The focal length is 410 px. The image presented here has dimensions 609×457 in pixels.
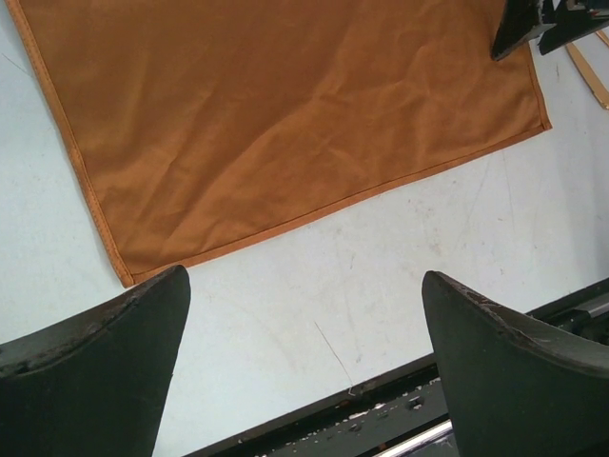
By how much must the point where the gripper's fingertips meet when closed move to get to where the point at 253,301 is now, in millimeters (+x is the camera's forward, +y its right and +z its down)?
(205, -44, 45)

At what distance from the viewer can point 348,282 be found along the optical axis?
0.39m

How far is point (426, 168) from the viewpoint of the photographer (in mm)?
416

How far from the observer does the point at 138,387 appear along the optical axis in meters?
0.11

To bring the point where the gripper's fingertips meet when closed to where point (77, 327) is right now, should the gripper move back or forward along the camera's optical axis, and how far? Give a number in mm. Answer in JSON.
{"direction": "back", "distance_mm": 58}

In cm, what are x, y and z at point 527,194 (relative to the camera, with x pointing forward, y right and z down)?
(46.9, 25.8, -3.9)

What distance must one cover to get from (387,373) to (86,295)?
0.28 meters

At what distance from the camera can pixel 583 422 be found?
0.203 ft

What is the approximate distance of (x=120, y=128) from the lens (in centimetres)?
31.4

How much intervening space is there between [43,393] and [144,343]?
0.135ft

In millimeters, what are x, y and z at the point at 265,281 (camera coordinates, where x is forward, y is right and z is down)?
(358, -34, 46)

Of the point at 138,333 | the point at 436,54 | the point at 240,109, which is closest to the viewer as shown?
the point at 138,333

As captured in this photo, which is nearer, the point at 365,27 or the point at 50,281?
the point at 50,281

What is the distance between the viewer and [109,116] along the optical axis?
312mm

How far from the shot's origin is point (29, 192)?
29.4 centimetres

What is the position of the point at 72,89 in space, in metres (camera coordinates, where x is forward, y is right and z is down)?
(0.302, -0.172, -0.103)

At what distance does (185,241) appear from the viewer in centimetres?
33.2

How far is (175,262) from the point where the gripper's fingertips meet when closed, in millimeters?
207

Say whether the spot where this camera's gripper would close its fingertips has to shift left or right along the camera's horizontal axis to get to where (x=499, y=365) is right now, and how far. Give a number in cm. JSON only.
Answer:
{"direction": "right", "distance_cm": 4.3}

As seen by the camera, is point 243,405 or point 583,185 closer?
point 243,405

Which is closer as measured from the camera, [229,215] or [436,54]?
[229,215]

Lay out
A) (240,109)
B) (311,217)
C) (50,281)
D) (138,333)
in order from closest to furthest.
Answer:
(138,333) < (50,281) < (240,109) < (311,217)

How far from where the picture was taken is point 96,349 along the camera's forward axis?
0.09 m

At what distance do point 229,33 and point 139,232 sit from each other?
18.1 cm

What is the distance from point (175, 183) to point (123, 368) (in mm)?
249

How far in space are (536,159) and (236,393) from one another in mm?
416

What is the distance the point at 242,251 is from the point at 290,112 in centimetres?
13.0
